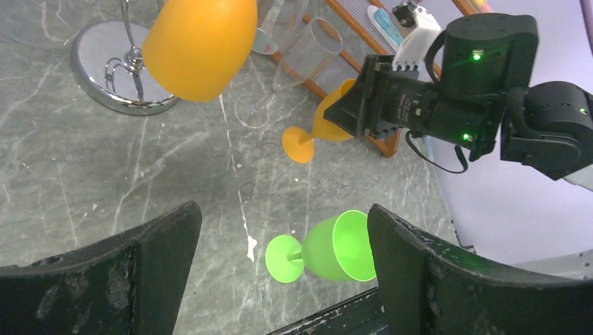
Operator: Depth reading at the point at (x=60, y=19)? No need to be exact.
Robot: 41 centimetres.
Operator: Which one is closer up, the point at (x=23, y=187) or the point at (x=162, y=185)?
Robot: The point at (x=23, y=187).
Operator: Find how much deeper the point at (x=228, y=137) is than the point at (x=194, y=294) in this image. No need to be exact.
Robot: 11 centimetres.
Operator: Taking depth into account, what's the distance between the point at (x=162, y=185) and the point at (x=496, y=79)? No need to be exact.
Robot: 40 centimetres.
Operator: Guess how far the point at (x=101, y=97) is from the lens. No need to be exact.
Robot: 39 centimetres.
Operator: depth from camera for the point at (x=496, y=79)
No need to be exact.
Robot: 26 centimetres.
